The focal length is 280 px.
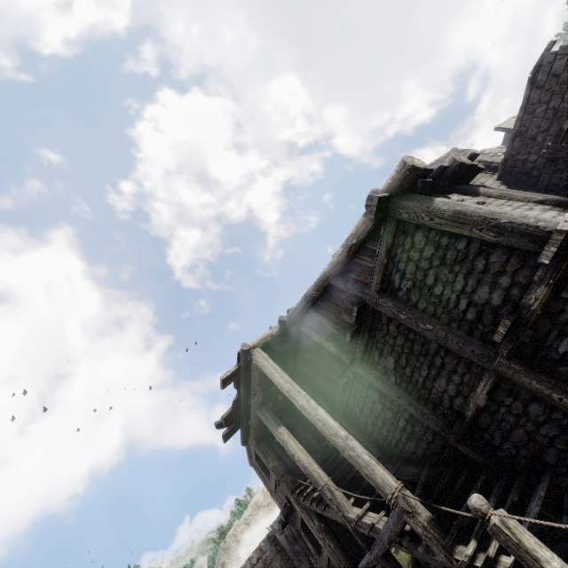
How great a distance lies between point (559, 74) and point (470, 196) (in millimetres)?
11920

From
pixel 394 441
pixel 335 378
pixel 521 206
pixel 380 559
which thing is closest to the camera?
pixel 521 206

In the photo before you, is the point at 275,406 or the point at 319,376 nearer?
the point at 319,376

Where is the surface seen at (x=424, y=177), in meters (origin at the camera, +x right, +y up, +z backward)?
(3.47, 2.61, -7.00)

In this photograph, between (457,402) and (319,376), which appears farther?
(319,376)

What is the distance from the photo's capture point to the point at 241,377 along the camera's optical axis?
946cm

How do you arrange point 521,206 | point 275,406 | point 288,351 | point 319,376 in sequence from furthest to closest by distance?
point 275,406
point 288,351
point 319,376
point 521,206

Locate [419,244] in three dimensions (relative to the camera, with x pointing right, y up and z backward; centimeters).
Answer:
(287, 84, -603)

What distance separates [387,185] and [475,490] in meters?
6.42

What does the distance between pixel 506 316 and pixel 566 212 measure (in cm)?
266

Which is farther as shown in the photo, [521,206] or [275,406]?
[275,406]

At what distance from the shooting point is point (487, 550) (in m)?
4.52

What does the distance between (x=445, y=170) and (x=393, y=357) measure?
15.6 ft

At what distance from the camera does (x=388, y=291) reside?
6969 mm

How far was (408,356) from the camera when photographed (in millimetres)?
7047

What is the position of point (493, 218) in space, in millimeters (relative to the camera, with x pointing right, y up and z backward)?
(3496, 1087, -4730)

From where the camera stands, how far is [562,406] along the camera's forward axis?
4.70 metres

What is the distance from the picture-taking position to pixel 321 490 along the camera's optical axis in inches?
303

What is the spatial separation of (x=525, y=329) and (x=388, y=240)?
2.98 meters

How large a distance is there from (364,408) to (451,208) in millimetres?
6388

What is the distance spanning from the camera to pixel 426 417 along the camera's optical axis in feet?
22.9

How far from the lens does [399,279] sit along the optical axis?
6.62 meters

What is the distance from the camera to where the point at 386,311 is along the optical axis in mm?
6965
